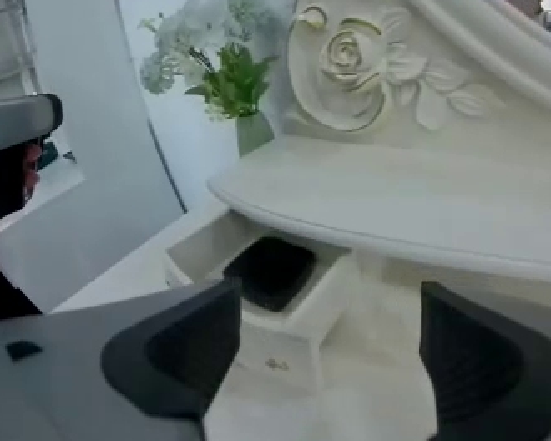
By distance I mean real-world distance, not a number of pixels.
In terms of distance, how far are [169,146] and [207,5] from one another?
64.0 centimetres

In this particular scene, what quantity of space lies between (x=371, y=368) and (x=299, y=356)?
2.73 inches

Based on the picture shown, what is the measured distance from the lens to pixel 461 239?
13.1cm

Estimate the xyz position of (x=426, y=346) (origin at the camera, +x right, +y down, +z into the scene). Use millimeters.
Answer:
(52, 49, 81)

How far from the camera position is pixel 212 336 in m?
0.082

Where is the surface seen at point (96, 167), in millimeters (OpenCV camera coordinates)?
(-540, -129, 688)

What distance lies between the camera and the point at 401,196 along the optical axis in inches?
6.99

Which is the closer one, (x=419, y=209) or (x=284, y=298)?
(x=419, y=209)

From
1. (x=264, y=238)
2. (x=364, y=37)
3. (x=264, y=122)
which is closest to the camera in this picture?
(x=364, y=37)

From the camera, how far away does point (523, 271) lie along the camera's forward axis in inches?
4.08

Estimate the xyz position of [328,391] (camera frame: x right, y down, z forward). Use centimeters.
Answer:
(3.3, 12.5, 17.2)

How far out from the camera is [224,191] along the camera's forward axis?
24.7 centimetres

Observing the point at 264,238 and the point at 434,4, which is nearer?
the point at 434,4

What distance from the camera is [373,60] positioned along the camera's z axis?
175mm

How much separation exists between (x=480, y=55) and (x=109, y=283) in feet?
1.511

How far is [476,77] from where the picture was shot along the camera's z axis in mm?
138

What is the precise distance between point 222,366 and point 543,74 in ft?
0.822

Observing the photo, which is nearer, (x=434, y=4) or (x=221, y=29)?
(x=434, y=4)

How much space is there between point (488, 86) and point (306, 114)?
19.3 cm

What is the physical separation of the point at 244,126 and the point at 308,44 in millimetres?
137

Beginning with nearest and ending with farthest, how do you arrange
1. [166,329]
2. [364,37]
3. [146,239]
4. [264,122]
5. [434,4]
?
1. [166,329]
2. [434,4]
3. [364,37]
4. [264,122]
5. [146,239]

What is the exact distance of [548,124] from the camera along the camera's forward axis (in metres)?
0.119

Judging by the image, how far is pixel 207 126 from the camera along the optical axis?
0.541 meters
